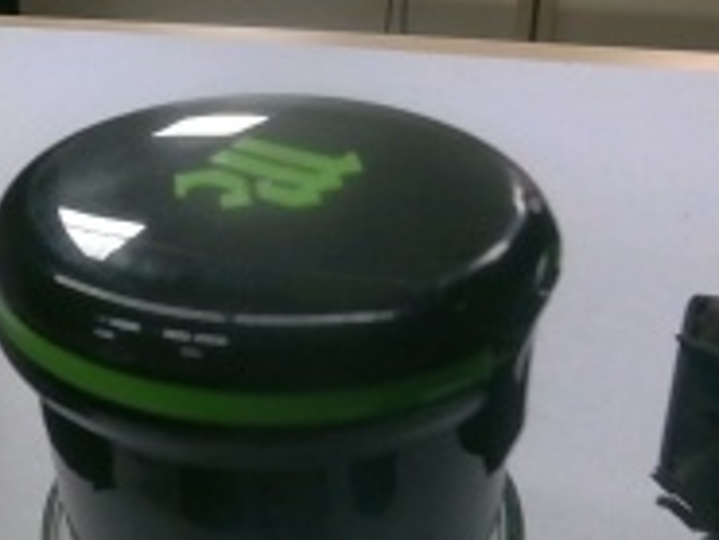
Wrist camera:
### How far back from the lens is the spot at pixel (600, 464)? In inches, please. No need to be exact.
About 8 in

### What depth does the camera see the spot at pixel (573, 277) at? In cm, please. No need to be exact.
About 26 cm

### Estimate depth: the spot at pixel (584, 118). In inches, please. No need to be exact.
About 14 in

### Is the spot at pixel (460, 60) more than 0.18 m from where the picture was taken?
Yes

